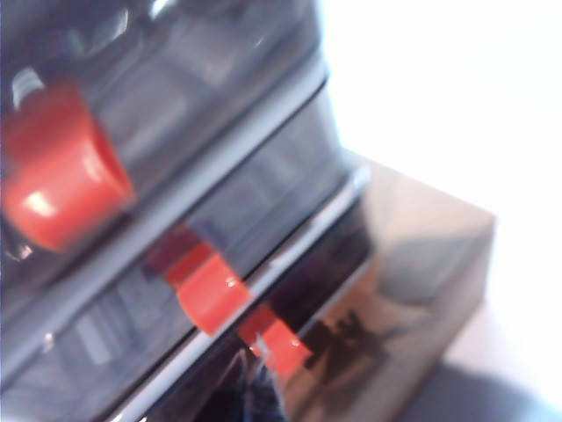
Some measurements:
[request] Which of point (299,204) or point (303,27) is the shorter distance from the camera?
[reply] point (303,27)
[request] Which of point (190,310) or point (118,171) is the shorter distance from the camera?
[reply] point (118,171)
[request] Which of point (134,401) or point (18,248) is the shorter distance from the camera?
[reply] point (18,248)
